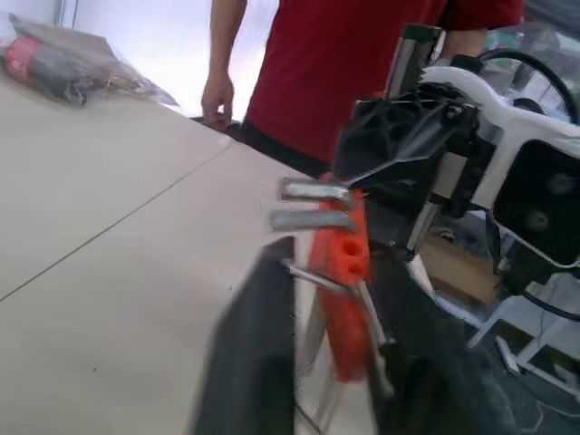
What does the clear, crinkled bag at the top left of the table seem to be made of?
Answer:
It seems to be made of plastic.
From the camera, how far is the holder seen at (342,273)?
Answer:
Estimated at 2.9 inches.
Give me the range from the camera to the spot at (141,302).
Answer:
It's roughly 10.6 inches from the lens.
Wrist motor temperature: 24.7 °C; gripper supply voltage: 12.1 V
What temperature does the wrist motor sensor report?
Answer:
24.7 °C
So how far away from us is the spot at (20,88) in this picture?
Answer:
I'd estimate 19.3 inches.
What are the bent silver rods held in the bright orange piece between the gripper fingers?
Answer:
Hex keys (Allen keys)
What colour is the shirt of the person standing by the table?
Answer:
Dark red
